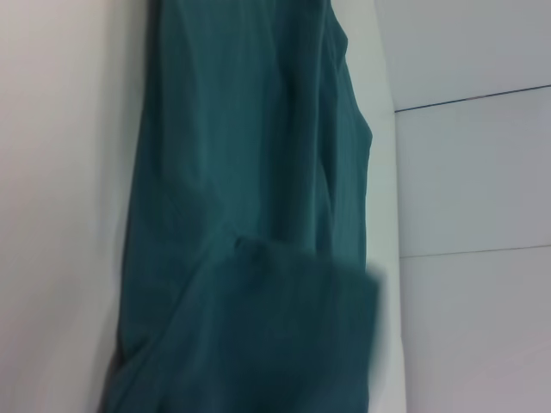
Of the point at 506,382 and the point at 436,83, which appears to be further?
the point at 436,83

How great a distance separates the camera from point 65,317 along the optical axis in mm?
147

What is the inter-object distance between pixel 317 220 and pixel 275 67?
0.372 ft

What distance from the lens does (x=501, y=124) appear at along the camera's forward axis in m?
1.167

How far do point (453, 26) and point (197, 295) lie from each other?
1065 millimetres

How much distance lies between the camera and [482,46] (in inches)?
43.68

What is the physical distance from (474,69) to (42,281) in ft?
3.884

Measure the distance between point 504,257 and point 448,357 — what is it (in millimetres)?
226

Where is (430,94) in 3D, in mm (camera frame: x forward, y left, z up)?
(1230, -375, 271)

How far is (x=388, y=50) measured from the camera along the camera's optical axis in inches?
44.95

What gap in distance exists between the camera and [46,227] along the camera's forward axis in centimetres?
14.3

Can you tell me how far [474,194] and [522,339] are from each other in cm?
31.8

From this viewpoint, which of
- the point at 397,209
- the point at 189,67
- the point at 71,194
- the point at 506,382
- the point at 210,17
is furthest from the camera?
the point at 397,209

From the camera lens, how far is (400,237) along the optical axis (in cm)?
111.0

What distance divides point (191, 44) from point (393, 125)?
106.5 centimetres

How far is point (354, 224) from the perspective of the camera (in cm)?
58.7

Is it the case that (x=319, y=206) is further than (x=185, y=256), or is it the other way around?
(x=319, y=206)

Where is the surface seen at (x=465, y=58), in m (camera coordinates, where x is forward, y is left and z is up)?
(1.138, -0.420, 0.328)

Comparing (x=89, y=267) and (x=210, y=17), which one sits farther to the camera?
(x=210, y=17)

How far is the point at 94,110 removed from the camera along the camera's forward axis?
0.167 m

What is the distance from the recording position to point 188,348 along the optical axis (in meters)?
0.170

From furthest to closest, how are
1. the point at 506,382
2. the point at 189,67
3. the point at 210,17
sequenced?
1. the point at 506,382
2. the point at 210,17
3. the point at 189,67

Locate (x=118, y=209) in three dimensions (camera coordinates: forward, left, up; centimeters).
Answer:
(17.5, 5.0, 0.0)
